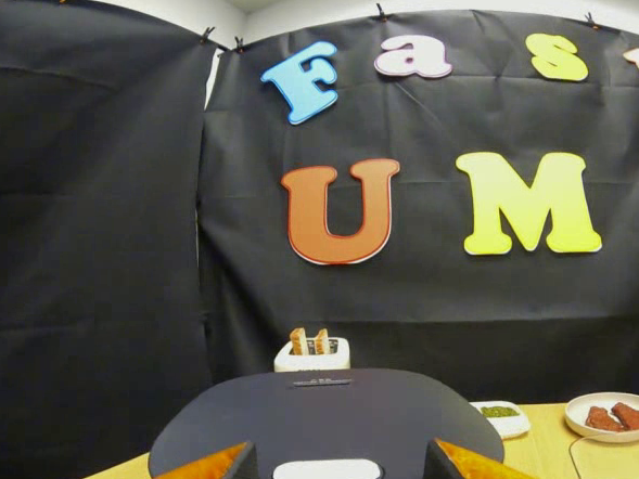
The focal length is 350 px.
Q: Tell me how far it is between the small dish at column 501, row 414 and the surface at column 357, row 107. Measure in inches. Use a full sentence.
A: Between the small dish at column 501, row 414 and the surface at column 357, row 107, the distance is 35.2 inches.
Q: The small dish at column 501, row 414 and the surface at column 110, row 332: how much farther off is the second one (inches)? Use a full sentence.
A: The surface at column 110, row 332 is farther from the camera than the small dish at column 501, row 414 by 9.2 inches.
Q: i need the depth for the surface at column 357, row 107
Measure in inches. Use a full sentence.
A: The surface at column 357, row 107 appears at a camera distance of 35.1 inches.
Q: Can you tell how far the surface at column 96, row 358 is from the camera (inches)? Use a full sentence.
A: The distance between the lens and the surface at column 96, row 358 is 25.9 inches.
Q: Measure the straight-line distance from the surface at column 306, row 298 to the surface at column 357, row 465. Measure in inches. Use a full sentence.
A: As the crow flies, the surface at column 306, row 298 to the surface at column 357, row 465 is 27.5 inches.
